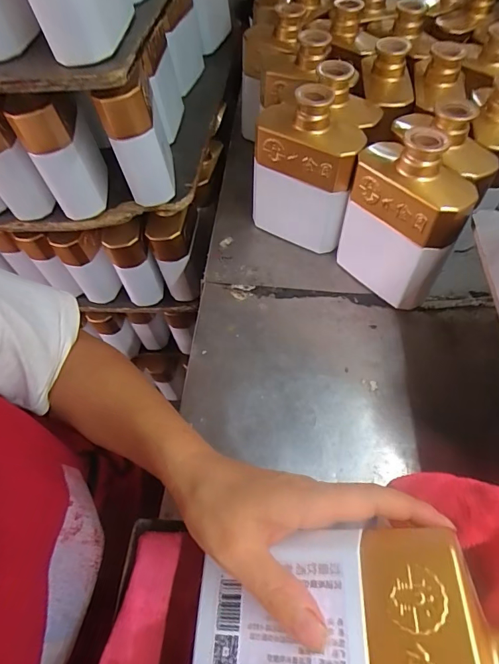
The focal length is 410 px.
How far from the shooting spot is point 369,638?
0.18 m

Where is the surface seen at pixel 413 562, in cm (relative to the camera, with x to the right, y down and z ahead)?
(7.5, 10.7, 19.0)

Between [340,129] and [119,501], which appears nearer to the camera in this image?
[119,501]

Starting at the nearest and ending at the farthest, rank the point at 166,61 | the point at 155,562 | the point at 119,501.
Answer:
the point at 155,562, the point at 119,501, the point at 166,61

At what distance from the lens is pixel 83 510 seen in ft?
1.06

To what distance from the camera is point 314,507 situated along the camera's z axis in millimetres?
220

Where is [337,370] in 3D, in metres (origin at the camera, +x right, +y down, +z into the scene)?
(0.086, 0.038, 0.404)

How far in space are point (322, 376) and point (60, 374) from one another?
238 millimetres

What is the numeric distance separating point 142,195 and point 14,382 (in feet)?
0.96

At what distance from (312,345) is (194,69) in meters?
0.58

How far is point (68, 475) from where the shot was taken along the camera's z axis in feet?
1.05

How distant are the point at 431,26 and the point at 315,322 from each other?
41.9 cm

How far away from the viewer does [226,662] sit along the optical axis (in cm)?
20.2

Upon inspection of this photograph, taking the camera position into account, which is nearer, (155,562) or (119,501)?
(155,562)

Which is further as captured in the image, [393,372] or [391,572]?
[393,372]

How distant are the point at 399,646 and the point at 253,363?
26.3 centimetres

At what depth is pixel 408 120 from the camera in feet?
1.39

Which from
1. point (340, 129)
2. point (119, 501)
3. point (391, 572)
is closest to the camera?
point (391, 572)

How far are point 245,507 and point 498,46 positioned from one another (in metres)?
0.54

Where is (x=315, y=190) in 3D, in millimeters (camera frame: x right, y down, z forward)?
(70, -150, 438)

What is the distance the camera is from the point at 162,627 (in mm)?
250

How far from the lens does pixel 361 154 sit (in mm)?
392

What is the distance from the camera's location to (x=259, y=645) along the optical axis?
7.87 inches
